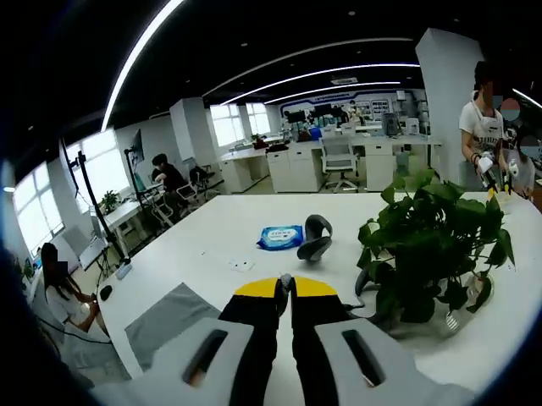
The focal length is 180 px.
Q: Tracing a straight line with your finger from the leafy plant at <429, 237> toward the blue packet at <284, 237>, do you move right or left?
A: left
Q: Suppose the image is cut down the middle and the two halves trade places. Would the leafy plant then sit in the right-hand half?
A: no
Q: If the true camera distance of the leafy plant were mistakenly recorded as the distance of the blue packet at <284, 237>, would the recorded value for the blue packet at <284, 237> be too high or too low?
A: too low
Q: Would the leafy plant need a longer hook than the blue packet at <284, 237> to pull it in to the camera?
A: no
